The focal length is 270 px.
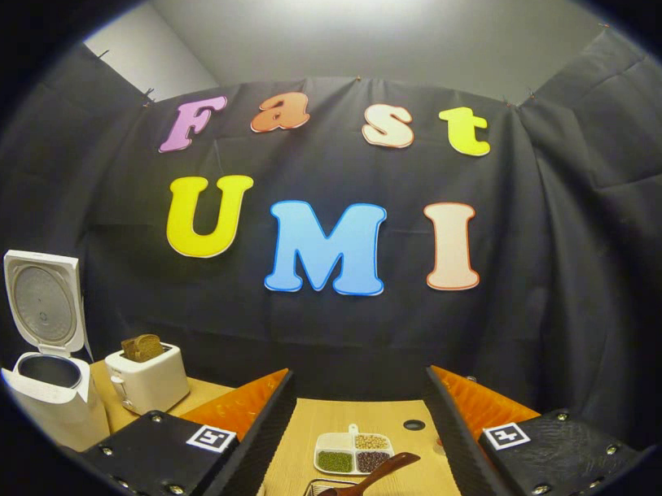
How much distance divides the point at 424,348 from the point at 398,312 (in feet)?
0.523

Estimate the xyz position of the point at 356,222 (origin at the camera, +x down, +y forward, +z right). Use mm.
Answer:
(-90, 806, 77)

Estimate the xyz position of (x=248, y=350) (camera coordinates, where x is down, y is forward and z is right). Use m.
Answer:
(0.356, 0.738, -0.265)

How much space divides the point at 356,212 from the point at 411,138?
1.310 ft

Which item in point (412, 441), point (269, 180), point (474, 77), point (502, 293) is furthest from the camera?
point (474, 77)

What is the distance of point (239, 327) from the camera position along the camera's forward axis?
2.463 feet

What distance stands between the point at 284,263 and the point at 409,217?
0.421 m

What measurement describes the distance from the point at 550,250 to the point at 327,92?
108.2cm

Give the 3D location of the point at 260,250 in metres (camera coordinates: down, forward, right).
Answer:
(0.006, 0.797, -0.218)

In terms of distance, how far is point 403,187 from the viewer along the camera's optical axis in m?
0.820

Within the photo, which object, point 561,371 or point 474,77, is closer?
point 561,371

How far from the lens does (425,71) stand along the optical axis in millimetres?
1542

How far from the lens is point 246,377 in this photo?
71.9 centimetres

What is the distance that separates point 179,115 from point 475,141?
123.5 cm

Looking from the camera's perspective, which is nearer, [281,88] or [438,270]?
[438,270]

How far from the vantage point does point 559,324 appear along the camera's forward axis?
1.681 ft

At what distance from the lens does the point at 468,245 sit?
2.492ft

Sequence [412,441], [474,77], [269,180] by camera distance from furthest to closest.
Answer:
[474,77] → [269,180] → [412,441]

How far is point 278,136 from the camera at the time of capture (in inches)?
34.34

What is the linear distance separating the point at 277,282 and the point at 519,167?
3.214 ft

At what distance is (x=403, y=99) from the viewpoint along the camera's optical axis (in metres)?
0.911

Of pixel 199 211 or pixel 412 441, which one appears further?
pixel 199 211

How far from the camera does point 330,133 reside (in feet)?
2.867
